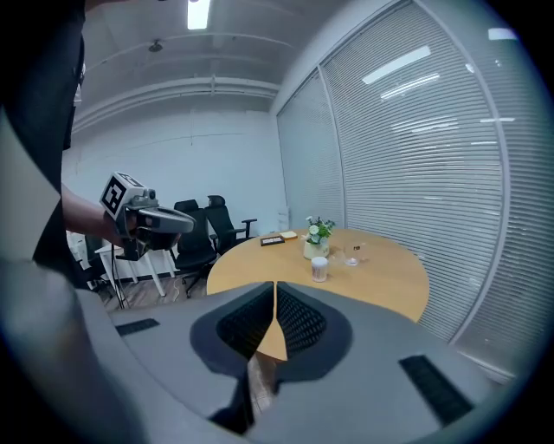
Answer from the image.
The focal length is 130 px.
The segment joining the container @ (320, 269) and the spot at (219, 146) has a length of 2.18 m.
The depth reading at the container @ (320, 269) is 0.40 m.
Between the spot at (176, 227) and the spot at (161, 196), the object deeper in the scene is the spot at (161, 196).
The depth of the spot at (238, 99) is 1.79 m.
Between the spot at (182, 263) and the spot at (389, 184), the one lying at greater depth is the spot at (182, 263).
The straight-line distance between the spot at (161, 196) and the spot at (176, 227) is 2.08 m.
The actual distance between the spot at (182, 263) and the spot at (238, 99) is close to 2.71 m.
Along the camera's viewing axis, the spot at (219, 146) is 1.79 m out.
